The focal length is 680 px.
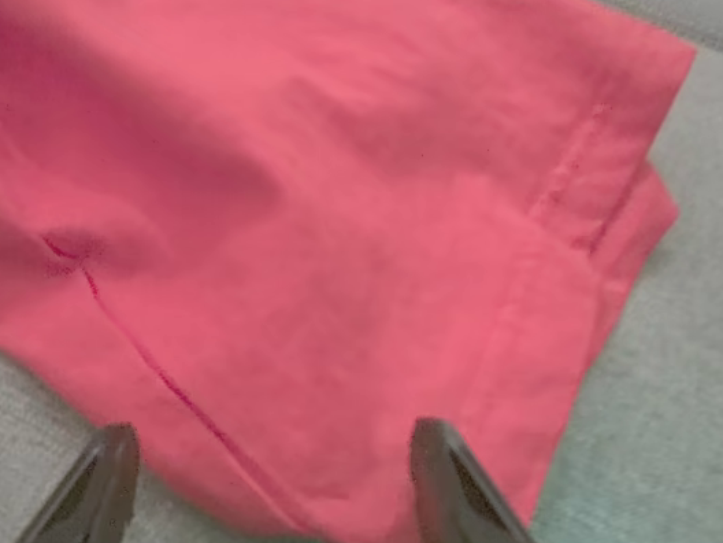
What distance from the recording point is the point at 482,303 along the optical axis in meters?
0.14

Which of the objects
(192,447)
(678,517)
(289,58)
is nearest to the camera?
(192,447)

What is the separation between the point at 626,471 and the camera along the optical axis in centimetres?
13.2

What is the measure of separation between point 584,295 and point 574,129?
51mm

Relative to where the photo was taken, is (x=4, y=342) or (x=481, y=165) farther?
(x=481, y=165)

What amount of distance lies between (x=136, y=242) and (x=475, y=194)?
0.252 ft

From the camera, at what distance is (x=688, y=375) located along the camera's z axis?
0.507 feet

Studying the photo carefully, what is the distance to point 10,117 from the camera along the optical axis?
0.14 m

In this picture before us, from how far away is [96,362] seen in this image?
11.5 cm

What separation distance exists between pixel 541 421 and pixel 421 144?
0.07 meters

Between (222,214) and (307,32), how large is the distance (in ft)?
0.19

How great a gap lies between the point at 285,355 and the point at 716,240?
0.13 meters

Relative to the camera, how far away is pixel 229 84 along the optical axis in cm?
13.8

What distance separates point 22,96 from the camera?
0.14 m

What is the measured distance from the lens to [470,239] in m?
0.15

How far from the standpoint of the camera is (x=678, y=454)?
13.8cm

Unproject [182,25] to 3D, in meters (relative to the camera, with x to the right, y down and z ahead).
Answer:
(-0.040, -0.054, 0.156)

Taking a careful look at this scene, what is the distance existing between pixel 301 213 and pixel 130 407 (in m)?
0.05

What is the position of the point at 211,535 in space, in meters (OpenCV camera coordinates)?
(-0.025, 0.044, 0.106)

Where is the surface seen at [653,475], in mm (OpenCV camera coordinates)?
(56, 39, 133)

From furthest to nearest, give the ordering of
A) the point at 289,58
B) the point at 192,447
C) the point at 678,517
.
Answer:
the point at 289,58
the point at 678,517
the point at 192,447

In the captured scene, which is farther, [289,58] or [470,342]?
[289,58]
